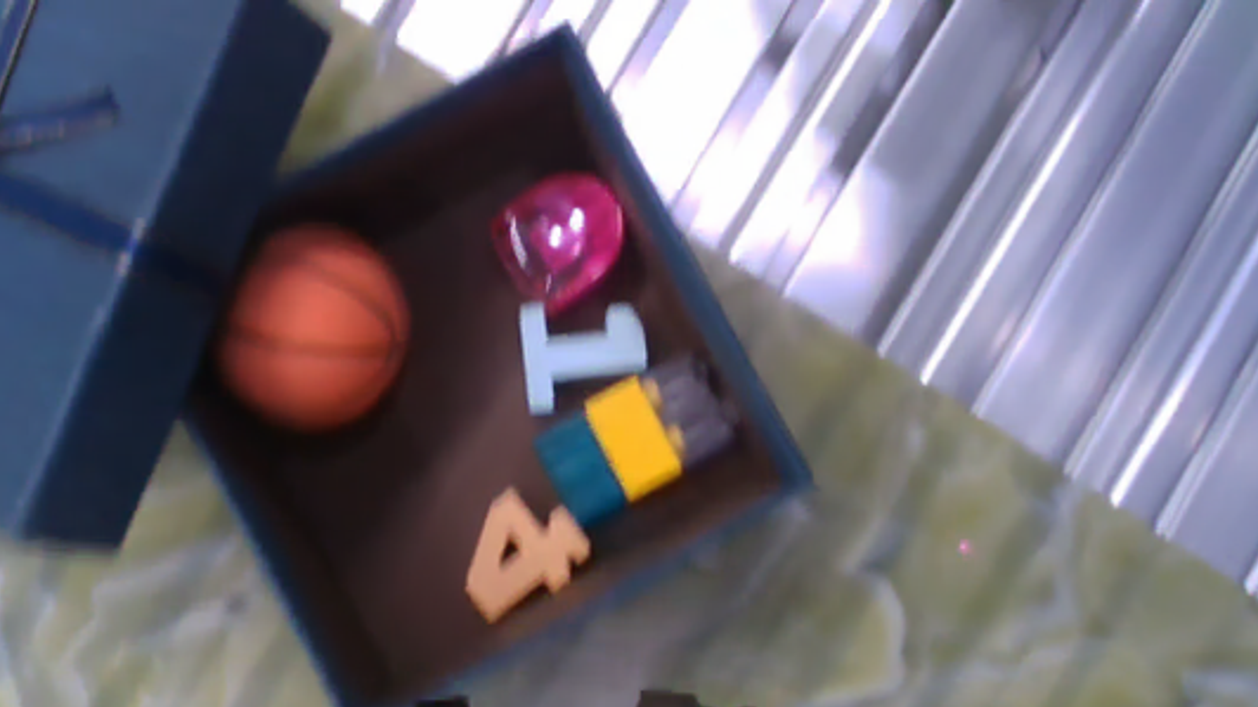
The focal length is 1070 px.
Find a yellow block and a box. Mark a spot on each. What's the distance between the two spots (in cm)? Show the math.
Yellow block: at (644, 459), depth ≈ 33.7 cm
Box: at (365, 497), depth ≈ 36.1 cm
Offset across the image ≈ 9.4 cm
Depth offset = 36.1 − 33.7 = 2.4 cm
Distance = √(offset across the image² + depth offset²) = √(9.4² + 2.4²) = 9.7 cm
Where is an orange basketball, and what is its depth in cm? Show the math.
Pixel: (318, 322)
Opposite edges: (281, 422), (355, 237)
Size in pixels = √((355 − 281)² + (422 − 237)²) = 199 px
Actual size ≈ 5.9 cm
Depth = focal length × actual size / size in pixels = 1070 × 5.9 / 199 = 31.7 cm
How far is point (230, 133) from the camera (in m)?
0.278
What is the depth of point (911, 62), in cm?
37.8
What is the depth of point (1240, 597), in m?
0.378
